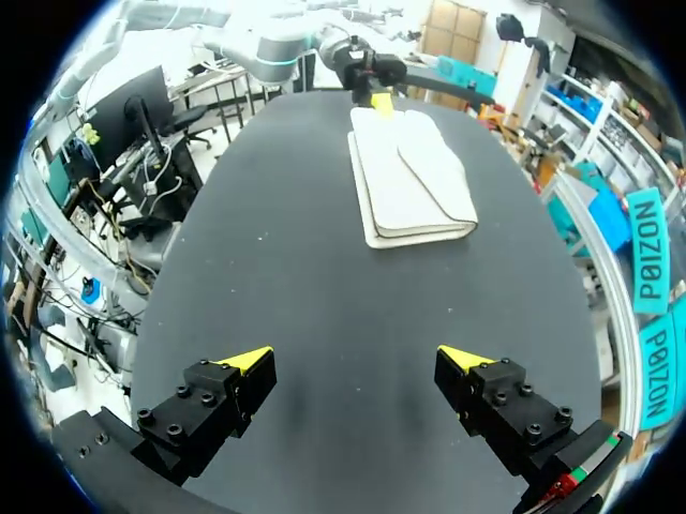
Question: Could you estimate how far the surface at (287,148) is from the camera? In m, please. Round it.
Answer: That's 0.37 m.

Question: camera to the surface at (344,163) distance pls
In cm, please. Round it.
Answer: 35 cm.

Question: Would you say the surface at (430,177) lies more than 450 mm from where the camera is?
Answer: nope

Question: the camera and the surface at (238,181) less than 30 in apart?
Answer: yep

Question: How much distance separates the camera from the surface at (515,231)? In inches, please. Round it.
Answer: Close to 12 in.

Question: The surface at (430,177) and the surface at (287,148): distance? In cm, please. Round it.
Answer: Approximately 28 cm.

